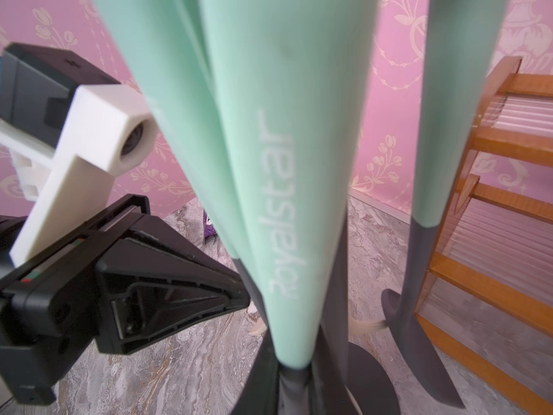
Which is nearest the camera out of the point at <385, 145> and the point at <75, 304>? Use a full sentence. Of the point at <385, 145> and the point at <75, 304>, the one in front from the camera's view is the point at <75, 304>.
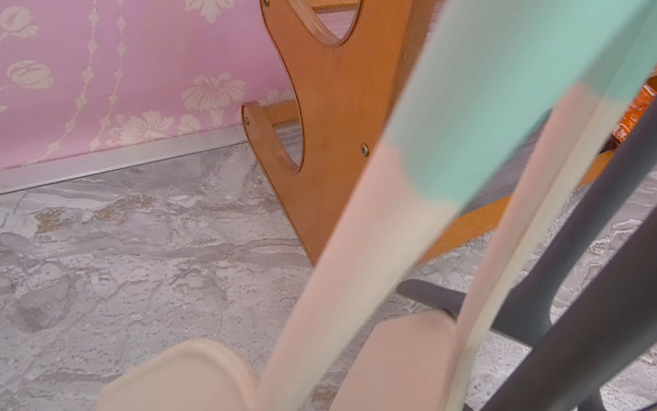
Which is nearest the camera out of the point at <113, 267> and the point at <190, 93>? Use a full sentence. Of the point at <113, 267> and the point at <190, 93>, the one in front from the camera's view is the point at <113, 267>.
